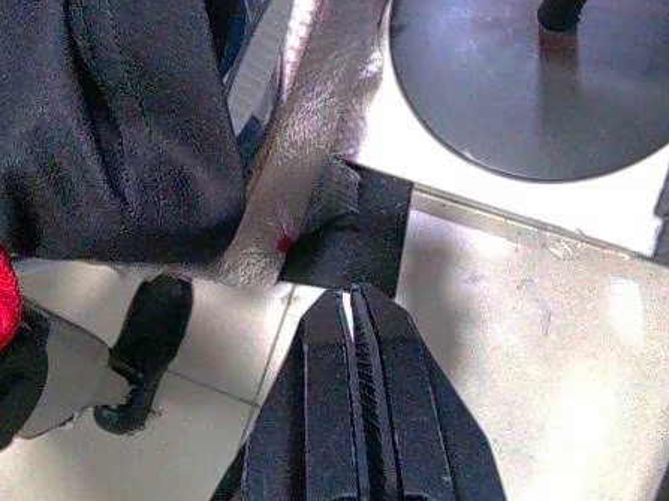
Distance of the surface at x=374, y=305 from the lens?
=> 9.6 cm.
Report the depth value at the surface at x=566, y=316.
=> 68.3 cm.
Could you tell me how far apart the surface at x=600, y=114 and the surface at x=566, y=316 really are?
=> 22.0 cm.
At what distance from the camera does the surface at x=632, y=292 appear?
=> 67.9 cm.
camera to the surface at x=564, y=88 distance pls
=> 65.8 cm.
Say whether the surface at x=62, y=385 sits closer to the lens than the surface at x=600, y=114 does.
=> Yes.
